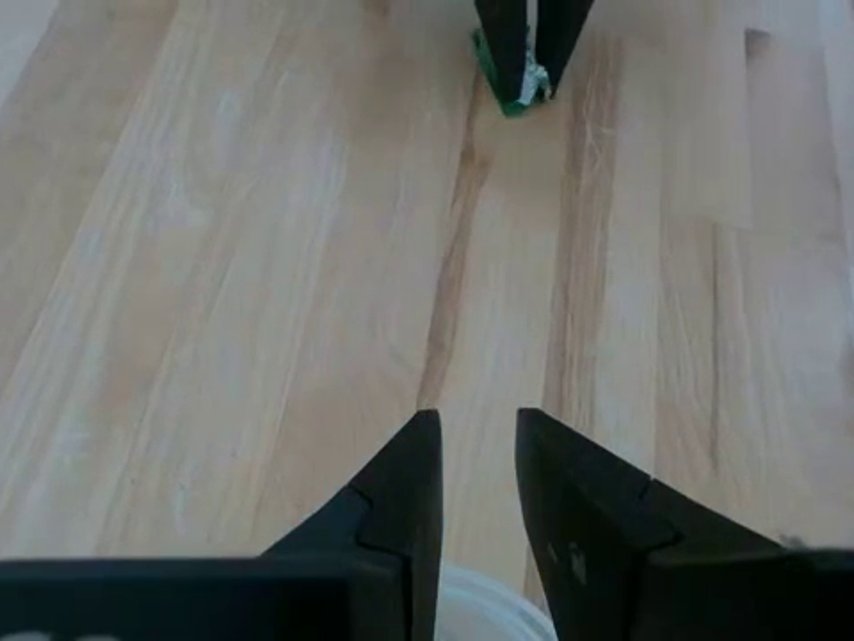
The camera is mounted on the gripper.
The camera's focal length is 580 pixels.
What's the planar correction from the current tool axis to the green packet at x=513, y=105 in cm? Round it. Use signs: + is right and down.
3, -6

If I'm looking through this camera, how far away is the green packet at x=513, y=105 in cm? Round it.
26

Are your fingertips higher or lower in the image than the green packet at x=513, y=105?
lower

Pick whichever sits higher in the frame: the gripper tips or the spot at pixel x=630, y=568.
the gripper tips

